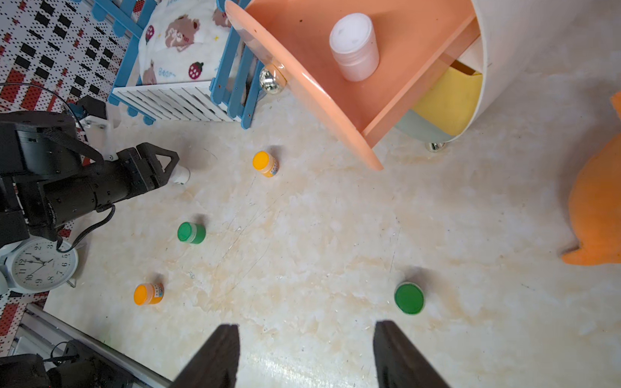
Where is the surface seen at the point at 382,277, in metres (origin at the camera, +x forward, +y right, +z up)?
(0.335, 0.095, -0.104)

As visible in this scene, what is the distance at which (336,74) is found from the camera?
0.226 meters

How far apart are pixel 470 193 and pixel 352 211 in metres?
0.149

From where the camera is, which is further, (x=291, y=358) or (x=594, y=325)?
(x=291, y=358)

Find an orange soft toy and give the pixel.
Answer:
(618, 181)

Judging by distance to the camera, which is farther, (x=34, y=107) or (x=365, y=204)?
(x=34, y=107)

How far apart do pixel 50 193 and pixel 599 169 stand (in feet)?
1.931

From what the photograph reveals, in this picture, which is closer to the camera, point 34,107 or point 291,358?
point 291,358

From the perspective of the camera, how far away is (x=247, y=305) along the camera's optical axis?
1.279 ft

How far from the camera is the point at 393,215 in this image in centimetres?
35.1

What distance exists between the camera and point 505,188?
1.029 feet

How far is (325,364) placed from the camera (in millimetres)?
329

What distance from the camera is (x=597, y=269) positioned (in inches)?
10.48

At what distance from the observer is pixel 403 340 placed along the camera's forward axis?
0.084 meters

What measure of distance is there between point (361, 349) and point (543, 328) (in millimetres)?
192

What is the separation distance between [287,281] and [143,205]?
377 millimetres

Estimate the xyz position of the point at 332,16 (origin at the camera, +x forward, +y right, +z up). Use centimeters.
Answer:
(24.7, 2.1, 15.9)

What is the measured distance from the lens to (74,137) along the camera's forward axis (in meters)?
0.299
